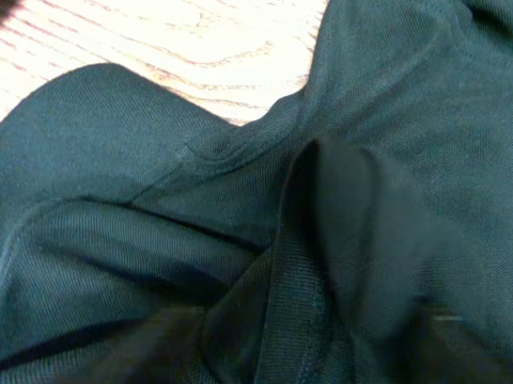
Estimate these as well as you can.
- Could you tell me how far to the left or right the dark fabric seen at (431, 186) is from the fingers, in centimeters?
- To be in line with the dark fabric seen at (431, 186), the fingertips should slide 5.4 centimeters to the right.
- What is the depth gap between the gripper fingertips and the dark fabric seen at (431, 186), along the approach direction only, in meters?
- Along the gripper's pointing direction, the dark fabric seen at (431, 186) lies ahead of the fingertips by 0.067 meters.
